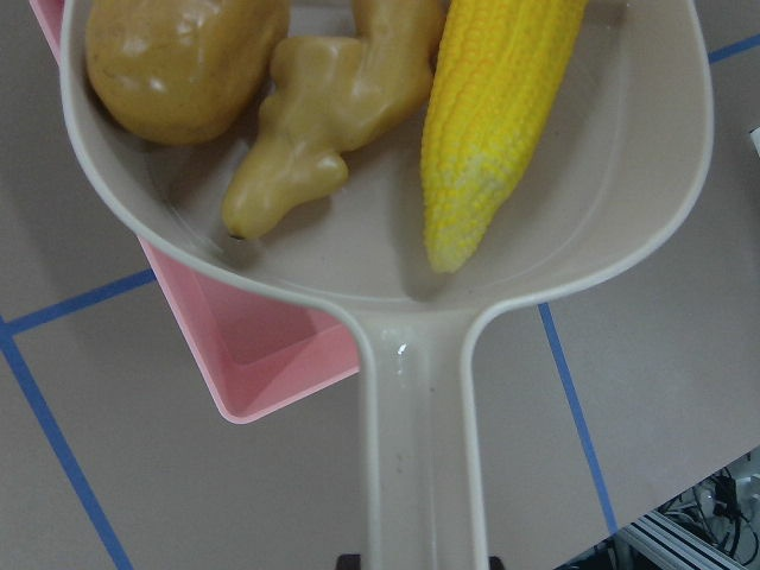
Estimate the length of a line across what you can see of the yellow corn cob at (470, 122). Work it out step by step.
Real size ≈ 3.8 cm
Edge pixels: (428, 110), (537, 143)
Apparent size = √((537 − 428)² + (143 − 110)²) = 114 px
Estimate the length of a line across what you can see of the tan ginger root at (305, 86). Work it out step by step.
Real size ≈ 4.1 cm
Edge pixels: (273, 54), (363, 145)
Apparent size = √((363 − 273)² + (145 − 54)²) = 128 px
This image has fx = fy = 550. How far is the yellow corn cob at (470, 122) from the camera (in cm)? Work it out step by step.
Depth = focal length × real size ÷ apparent size = 550 × 3.8 ÷ 114 = 18.3 cm
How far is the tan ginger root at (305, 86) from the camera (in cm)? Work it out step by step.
Depth = focal length × real size ÷ apparent size = 550 × 4.1 ÷ 128 = 17.6 cm
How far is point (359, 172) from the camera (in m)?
0.200
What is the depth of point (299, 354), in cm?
42.3
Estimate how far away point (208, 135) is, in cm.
18.2
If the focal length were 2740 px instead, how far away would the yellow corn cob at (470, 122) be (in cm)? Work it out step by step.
Depth = focal length × real size ÷ apparent size = 2740 × 3.8 ÷ 114 = 91.3 cm
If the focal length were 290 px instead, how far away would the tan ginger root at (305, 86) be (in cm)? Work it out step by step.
Depth = focal length × real size ÷ apparent size = 290 × 4.1 ÷ 128 = 9.3 cm
